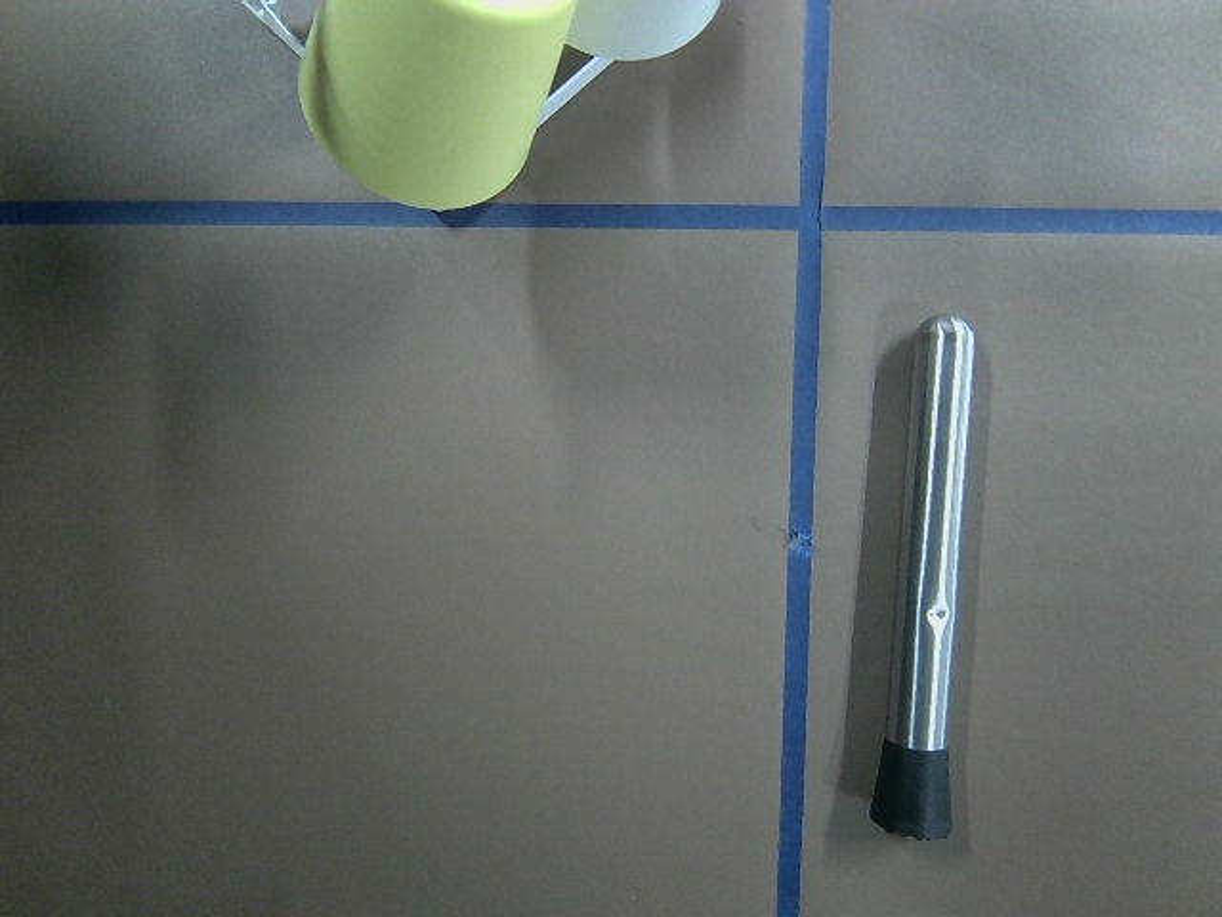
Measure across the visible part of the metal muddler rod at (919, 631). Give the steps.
Real size ≈ 20.5 cm
Endpoints: (909, 835), (935, 318)
Size in pixels = √((935 - 909)² + (835 - 318)²) = 518 px
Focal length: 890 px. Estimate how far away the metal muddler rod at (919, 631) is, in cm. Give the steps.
Depth = focal length · real size / size in pixels = 890 · 20.5 / 518 = 35.2 cm
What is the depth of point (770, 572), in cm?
37.4
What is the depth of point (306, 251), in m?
0.374
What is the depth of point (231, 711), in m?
0.388
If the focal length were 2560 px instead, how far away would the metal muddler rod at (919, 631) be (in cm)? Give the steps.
Depth = focal length · real size / size in pixels = 2560 · 20.5 / 518 = 101.3 cm
